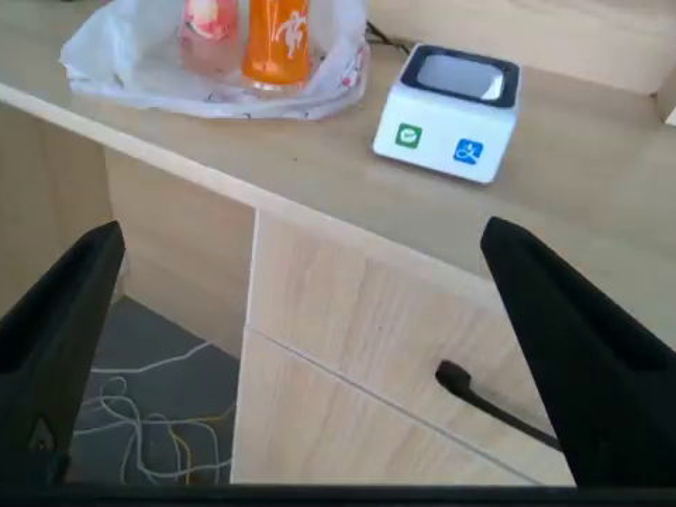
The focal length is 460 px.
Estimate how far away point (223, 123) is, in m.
0.440
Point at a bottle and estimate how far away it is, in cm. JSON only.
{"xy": [276, 61], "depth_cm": 43.7}
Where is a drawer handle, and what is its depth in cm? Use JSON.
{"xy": [451, 375], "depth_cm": 30.4}
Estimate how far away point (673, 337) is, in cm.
29.7
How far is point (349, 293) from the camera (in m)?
0.309
